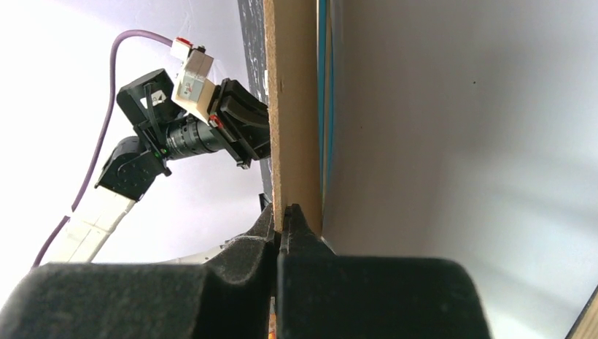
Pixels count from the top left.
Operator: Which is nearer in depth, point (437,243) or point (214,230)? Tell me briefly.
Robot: Point (437,243), by the look of it.
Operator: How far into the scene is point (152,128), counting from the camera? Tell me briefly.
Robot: 0.412m.
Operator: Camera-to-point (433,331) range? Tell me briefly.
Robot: Approximately 0.029m.
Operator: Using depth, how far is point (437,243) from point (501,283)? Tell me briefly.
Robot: approx 0.058m
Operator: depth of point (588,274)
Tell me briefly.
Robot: 0.157m, roughly.
